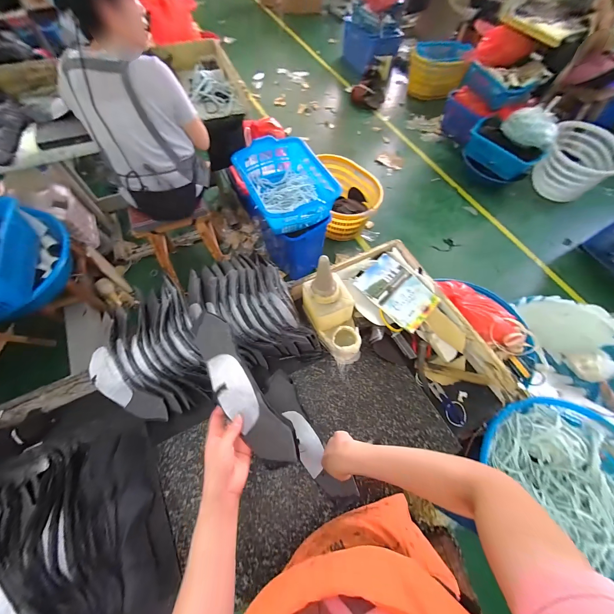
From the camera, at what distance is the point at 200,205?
1223 millimetres

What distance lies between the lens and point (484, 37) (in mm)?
1810

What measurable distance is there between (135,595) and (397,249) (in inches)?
37.07

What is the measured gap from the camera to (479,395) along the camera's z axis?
67.3 cm

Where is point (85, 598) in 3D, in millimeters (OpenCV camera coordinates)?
(-363, 479, 430)

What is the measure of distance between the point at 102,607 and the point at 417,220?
2200mm

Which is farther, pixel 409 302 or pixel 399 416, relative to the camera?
pixel 409 302

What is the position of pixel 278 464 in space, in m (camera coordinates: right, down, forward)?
(-0.047, 0.264, 0.440)

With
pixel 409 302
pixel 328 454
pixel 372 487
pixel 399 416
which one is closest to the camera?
pixel 328 454

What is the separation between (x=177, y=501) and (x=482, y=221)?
90.16 inches

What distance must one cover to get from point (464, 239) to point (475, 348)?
142.4cm

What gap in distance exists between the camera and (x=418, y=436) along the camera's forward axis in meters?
0.622

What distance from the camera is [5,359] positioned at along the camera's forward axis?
1.250 m

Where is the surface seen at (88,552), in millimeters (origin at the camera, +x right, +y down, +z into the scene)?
(-387, 436, 464)

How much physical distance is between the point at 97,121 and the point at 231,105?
599mm

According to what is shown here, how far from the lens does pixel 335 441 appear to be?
495 mm

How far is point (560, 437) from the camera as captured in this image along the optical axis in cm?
75.7

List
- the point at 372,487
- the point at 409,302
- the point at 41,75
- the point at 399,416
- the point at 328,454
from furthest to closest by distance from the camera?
the point at 41,75 > the point at 409,302 > the point at 399,416 > the point at 372,487 > the point at 328,454

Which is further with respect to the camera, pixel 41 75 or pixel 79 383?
pixel 41 75

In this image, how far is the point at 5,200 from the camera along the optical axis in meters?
1.003

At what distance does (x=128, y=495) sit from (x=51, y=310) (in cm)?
121.3

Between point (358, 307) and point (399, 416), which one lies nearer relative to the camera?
point (399, 416)

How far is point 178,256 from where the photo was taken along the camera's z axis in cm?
178.9
